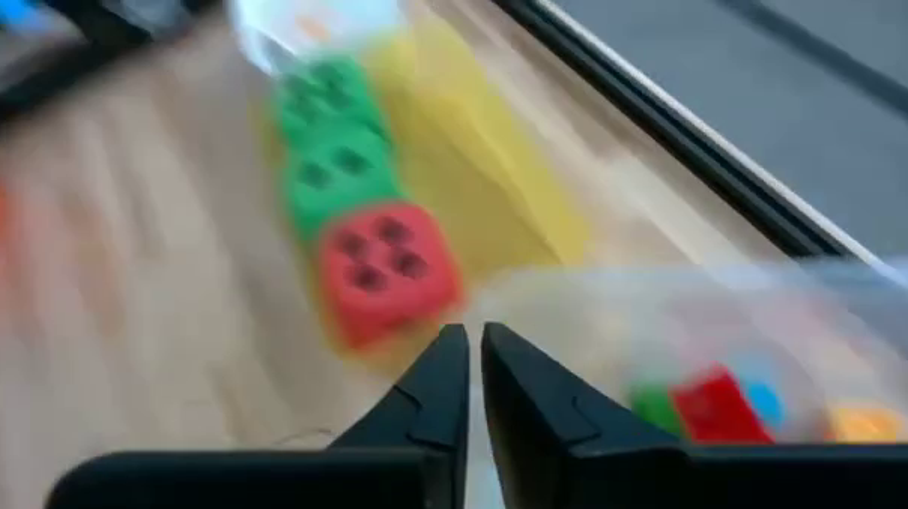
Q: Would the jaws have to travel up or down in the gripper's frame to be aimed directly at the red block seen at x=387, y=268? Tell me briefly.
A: It's down.
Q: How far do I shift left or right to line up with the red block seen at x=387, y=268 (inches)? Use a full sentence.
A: Measured sideways from the fingers, the position of the red block seen at x=387, y=268 is 1.6 in to the left.
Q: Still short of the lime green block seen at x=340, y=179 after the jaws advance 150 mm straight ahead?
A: Yes
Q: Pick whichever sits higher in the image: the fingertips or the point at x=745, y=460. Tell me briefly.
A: In the image, the fingertips appear higher than the point at x=745, y=460.
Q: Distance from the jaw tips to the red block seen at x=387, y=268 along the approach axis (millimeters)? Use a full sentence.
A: Along where the gripper points, the separation between its tips and the red block seen at x=387, y=268 is 181 mm.
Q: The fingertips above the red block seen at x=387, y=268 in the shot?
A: No.
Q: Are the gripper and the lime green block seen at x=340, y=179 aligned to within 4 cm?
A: No
